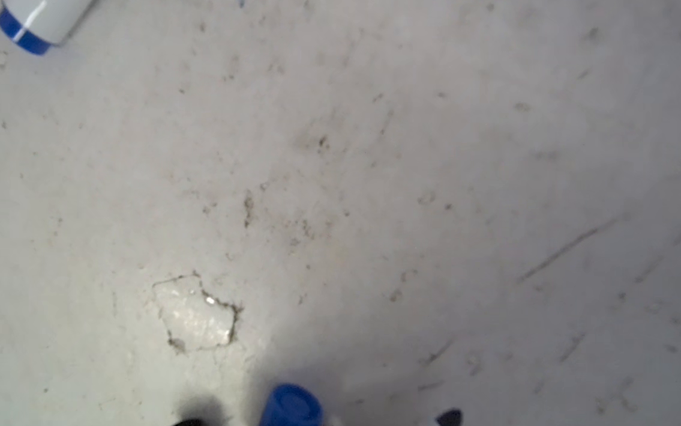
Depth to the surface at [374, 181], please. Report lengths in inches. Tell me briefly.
Along the camera's viewing axis, the surface at [374, 181] is 4 in out.
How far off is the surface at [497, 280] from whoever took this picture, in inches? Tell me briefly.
The estimated depth of the surface at [497, 280] from the camera is 4 in.
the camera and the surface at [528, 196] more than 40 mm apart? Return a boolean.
True
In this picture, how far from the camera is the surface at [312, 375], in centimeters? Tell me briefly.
The range from the camera to the surface at [312, 375] is 10 cm.
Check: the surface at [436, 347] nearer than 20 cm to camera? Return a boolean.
True
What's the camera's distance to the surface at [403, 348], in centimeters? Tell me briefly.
In camera coordinates, the surface at [403, 348] has a depth of 10 cm.
